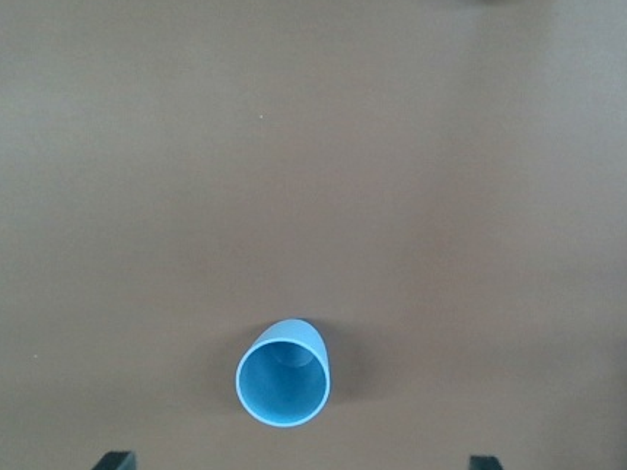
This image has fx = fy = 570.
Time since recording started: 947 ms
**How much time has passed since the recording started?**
947 ms

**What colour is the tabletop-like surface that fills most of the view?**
Greyish brown

**Quick one: depth of point (314, 463) (inches)?**
22.9

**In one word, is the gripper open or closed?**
Open

**Depth reading at point (352, 297) (inches)?**
21.9

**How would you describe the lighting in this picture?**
The lighting is soft and rather dim, with faint, blurry shadows.

**Give me the range from the camera to the spot near (283, 372). Answer in inches.**
21.6

